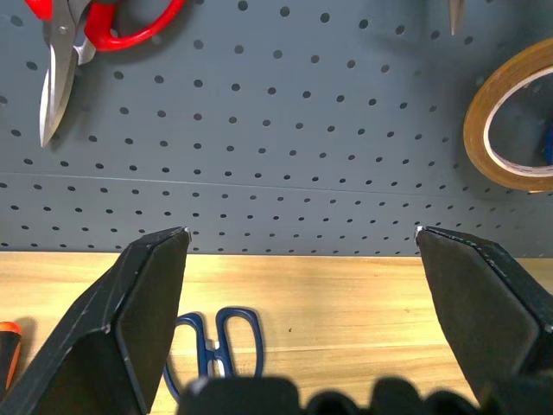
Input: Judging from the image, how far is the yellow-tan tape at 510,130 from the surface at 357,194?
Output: 12.9 cm
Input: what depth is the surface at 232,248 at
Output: 34.4 cm
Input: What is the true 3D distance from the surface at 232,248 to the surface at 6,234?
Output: 20.0 cm
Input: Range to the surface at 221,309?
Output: 29.5 cm
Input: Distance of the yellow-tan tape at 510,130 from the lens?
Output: 26.6 cm
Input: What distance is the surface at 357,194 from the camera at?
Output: 30.5 cm
